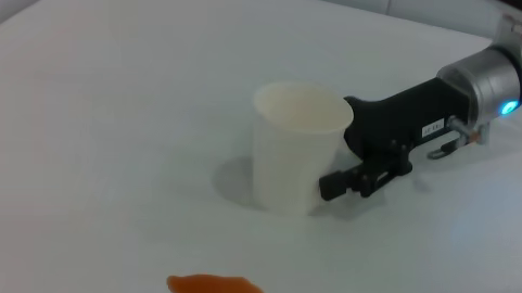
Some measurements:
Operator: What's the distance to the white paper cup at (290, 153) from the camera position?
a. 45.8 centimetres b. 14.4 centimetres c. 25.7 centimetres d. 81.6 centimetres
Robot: a
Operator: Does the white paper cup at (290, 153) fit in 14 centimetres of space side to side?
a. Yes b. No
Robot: a
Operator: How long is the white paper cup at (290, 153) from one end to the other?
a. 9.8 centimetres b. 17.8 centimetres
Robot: a
